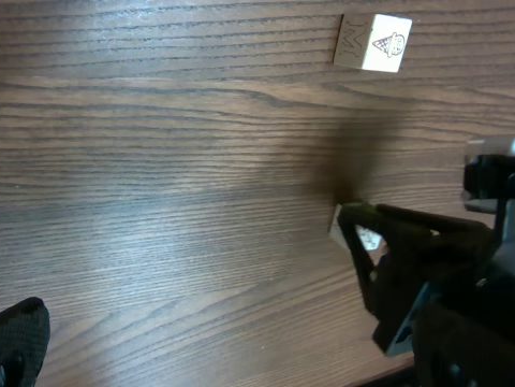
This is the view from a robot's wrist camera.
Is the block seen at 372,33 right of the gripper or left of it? Right.
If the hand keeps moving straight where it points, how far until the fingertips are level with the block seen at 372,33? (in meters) Roughly 0.149m.
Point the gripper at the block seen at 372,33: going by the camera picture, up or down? Up.
